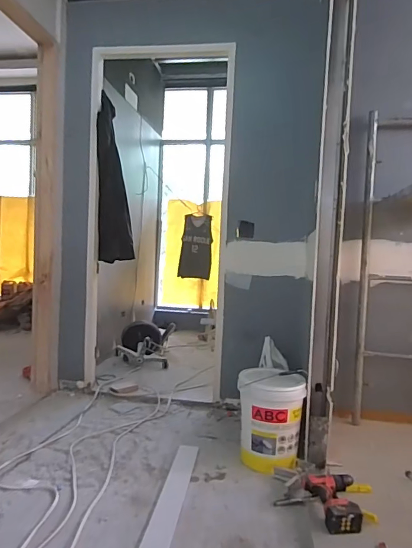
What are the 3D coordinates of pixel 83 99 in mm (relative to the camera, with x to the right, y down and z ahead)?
(-724, -1032, 2366)

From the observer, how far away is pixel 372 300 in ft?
6.95

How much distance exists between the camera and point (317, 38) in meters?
2.07

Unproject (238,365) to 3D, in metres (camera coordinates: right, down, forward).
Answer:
(0.189, 0.529, 2.305)

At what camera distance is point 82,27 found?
228.6 centimetres

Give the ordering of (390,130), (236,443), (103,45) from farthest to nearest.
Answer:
1. (103,45)
2. (390,130)
3. (236,443)

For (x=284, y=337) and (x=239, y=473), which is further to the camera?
(x=284, y=337)

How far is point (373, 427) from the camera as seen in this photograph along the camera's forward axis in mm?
2034

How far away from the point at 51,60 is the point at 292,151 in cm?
145.2

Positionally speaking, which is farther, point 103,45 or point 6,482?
point 103,45

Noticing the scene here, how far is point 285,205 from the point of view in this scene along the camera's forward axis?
2.25 metres

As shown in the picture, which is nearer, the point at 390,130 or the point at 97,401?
the point at 390,130

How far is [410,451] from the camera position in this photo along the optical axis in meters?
1.77

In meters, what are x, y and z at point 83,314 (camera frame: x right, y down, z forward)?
(-0.765, 0.253, 2.500)

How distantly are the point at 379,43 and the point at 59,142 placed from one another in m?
1.81

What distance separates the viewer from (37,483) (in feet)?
5.11

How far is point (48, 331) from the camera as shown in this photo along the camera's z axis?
2470mm

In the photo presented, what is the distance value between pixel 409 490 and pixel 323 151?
1.41 meters

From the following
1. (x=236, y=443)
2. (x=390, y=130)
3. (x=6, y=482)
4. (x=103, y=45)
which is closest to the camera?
(x=6, y=482)

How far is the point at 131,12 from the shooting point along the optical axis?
2.30 metres

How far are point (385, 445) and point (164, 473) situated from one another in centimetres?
100.5

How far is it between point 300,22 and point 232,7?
0.40m

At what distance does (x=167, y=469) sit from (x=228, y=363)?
2.466 ft
